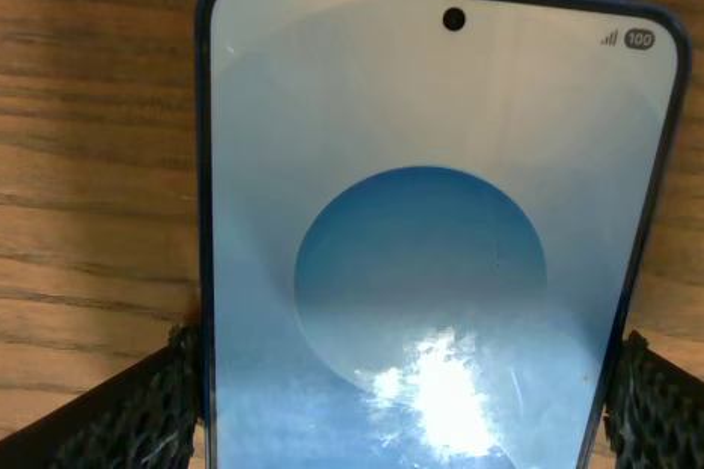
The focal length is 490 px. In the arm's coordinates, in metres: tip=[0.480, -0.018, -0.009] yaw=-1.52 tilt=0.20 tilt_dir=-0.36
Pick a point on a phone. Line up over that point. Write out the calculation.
Phone: pixel (437, 115)
Spot straight below the gripper: (401, 371)
Gap right in the image ≈ 0.005 m
Gap up in the image ≈ 0.051 m
Image right, in the arm's axes = (cos(yaw), sin(yaw)) = (cos(-1.52), sin(-1.52)) = (0.051, -0.999)
Image up, in the arm's axes = (-sin(yaw), cos(yaw)) = (0.999, 0.051)
Move = gap right × image right + gap up × image up = 0.005 × (0.051, -0.999) + 0.051 × (0.999, 0.051) = (0.051, -0.002) m
New position = tip + move = (0.480, -0.018) + (0.051, -0.002) = (0.531, -0.020) m
Length of the move = √(0.051² + (-0.002)²) = 0.051 m
Lined up before moving (within 0.02 m)? 0.051 ≥ 0.02, so no
